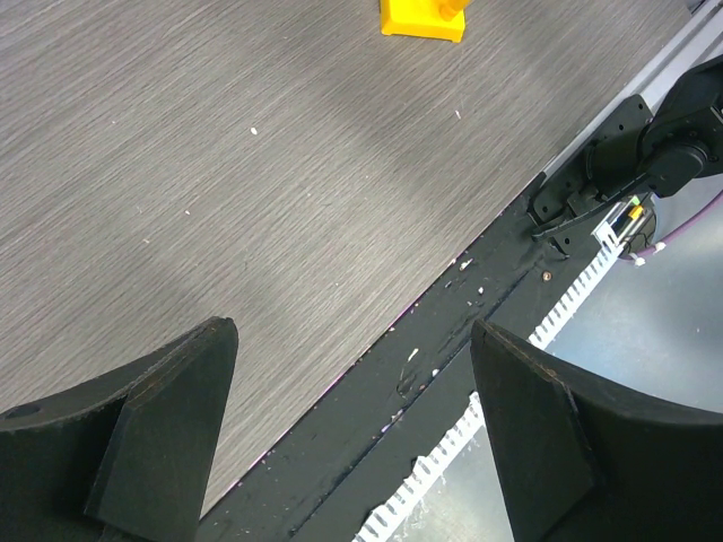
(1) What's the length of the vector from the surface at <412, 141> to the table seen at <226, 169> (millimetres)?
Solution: 160 mm
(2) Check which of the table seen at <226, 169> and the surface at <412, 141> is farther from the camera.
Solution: The surface at <412, 141>
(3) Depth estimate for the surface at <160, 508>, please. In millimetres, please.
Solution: 92 mm
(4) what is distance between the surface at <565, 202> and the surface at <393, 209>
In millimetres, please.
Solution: 180 mm
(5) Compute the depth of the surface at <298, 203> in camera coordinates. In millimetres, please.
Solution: 350 mm
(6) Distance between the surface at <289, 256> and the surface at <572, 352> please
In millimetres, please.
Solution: 297 mm
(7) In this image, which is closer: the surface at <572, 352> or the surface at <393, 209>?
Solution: The surface at <393, 209>
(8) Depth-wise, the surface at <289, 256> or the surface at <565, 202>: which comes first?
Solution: The surface at <289, 256>
